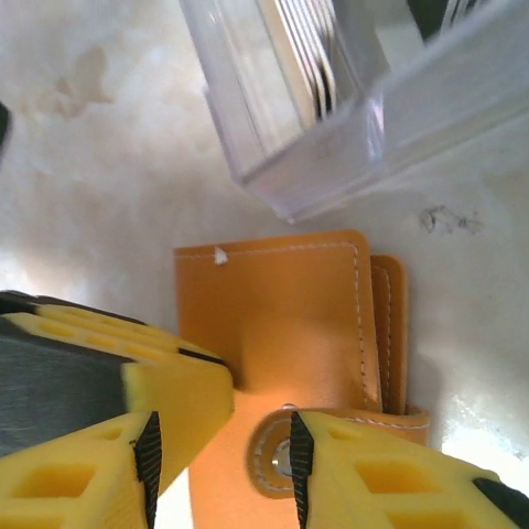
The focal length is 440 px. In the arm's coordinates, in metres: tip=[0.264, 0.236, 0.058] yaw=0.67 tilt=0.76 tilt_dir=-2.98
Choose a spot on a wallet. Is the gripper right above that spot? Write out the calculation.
Wallet: at (303, 313)
Where the gripper would land: (305, 386)
Offset right in the image ≈ -0.002 m
Offset up in the image ≈ 0.020 m
Image right, in the arm's axes = (cos(yaw), sin(yaw)) = (cos(0.67), sin(0.67)) = (0.784, 0.621)
Image up, in the arm's axes = (-sin(yaw), cos(yaw)) = (-0.621, 0.784)
Move = offset right · image right + offset up · image up = -0.002 · (0.784, 0.621) + 0.020 · (-0.621, 0.784) = (-0.014, 0.014) m
Goal = tip + move = (0.264, 0.236) + (-0.014, 0.014) = (0.250, 0.250) m
Length of the move = √((-0.014)² + 0.014²) = 0.01980 m
Lined up (within 0.02 m)? 0.01980 < 0.02, so yes
